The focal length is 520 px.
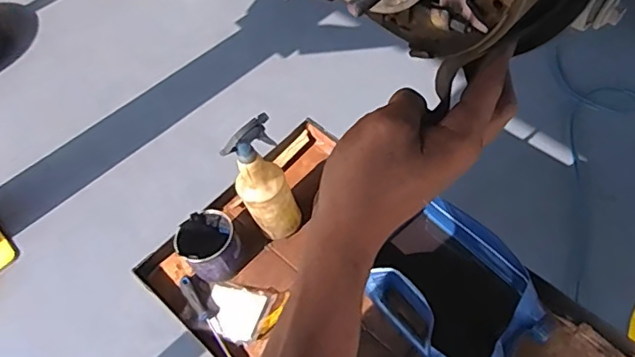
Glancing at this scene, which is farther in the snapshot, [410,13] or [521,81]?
[521,81]

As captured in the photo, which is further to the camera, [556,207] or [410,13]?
[556,207]

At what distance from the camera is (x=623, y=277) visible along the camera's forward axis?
1.65 meters

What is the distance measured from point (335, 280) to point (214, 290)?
72.9 centimetres

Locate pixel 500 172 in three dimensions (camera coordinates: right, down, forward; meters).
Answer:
(0.732, -0.023, 2.004)

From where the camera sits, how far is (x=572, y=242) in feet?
5.86

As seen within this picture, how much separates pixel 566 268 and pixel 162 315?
1.45 meters

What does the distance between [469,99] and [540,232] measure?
5.721 ft

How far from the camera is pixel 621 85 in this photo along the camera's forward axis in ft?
6.33

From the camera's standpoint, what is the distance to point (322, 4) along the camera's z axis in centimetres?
248.0

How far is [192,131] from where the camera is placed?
2.23m

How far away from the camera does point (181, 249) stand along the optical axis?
37.73 inches

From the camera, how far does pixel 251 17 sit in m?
2.54

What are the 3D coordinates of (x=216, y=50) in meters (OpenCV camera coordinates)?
(-0.460, -0.603, 2.483)

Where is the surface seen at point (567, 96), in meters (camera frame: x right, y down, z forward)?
(1.027, -0.335, 2.006)

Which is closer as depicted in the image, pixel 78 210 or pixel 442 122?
pixel 442 122

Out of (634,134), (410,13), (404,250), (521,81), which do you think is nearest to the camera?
(410,13)

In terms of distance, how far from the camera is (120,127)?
2278mm

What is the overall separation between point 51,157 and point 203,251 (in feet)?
5.18

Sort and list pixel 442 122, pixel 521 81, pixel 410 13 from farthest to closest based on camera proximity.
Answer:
pixel 521 81, pixel 410 13, pixel 442 122

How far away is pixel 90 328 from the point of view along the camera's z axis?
6.686ft

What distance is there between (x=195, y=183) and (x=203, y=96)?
0.41 metres

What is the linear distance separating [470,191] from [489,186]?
8.1 centimetres
